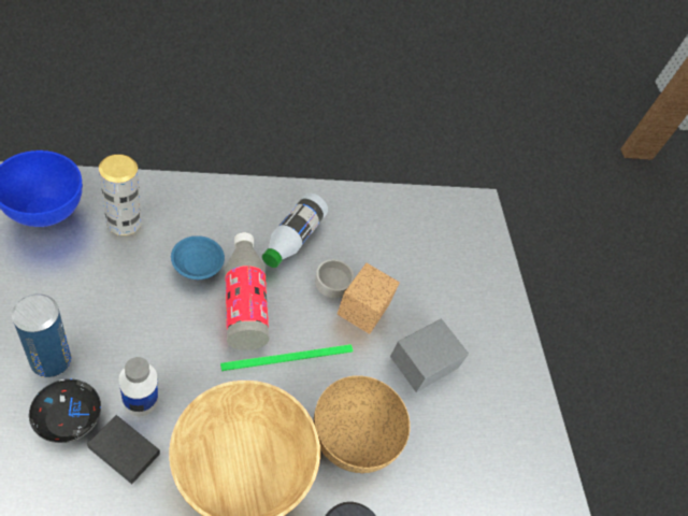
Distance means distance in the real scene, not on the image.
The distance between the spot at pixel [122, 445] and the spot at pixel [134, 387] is 8.1 cm.
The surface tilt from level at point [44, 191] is 37°.
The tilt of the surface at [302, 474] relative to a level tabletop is 70°.
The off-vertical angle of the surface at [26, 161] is 8°.
